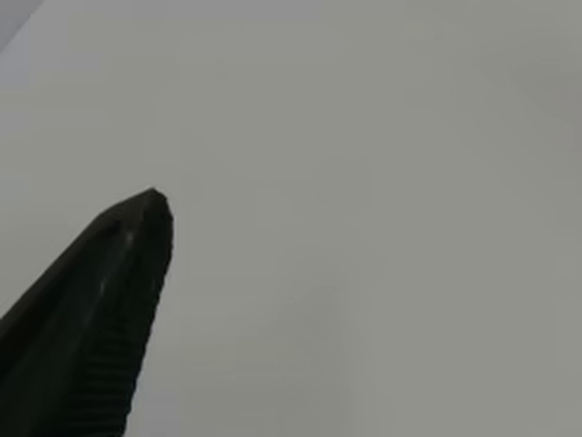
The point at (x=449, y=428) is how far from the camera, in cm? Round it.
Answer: 26 cm
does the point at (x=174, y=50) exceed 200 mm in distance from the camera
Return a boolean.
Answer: true
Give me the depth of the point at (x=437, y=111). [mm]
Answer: 405 mm
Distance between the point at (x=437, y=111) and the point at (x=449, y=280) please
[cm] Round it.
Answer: 13 cm
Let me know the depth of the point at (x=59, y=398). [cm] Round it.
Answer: 8 cm
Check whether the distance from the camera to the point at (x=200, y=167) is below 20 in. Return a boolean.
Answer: true
